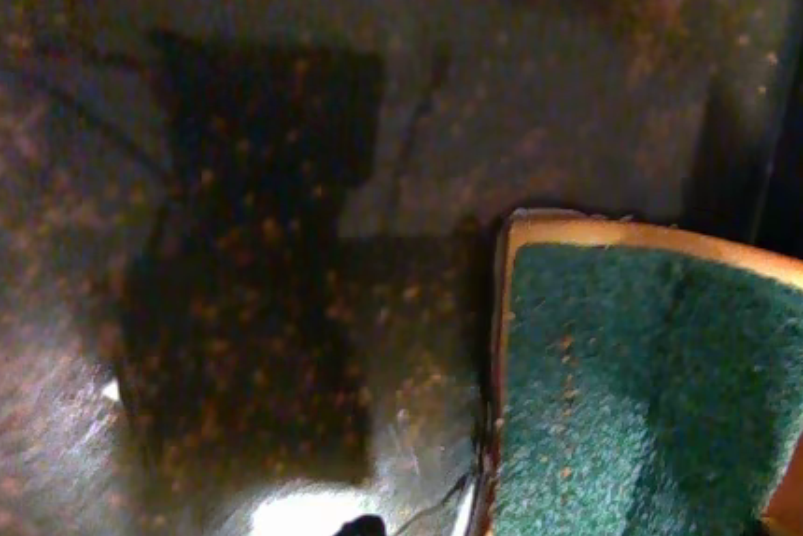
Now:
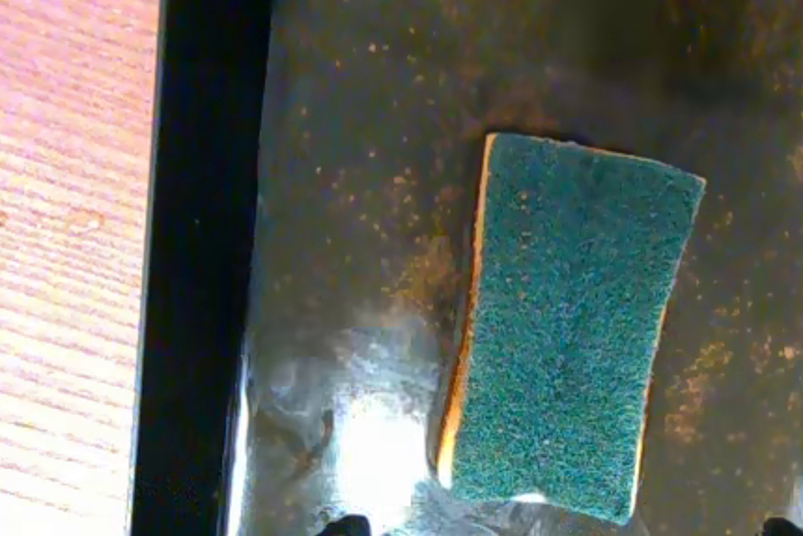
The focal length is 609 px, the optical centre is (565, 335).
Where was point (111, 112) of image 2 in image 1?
out of view
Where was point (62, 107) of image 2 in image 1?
out of view
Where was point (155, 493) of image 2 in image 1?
out of view
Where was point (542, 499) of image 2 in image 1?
out of view
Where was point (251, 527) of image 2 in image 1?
out of view
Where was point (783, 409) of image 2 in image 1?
hidden
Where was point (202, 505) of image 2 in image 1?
out of view
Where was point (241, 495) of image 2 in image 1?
out of view
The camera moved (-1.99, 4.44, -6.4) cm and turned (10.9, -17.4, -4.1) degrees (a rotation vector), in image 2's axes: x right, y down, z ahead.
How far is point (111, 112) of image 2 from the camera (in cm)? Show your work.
Match in image 1: out of view, so can't triangulate
Depth ~ 15.4 cm
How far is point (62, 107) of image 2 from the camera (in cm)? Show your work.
Match in image 1: out of view, so can't triangulate
Depth ~ 15.3 cm
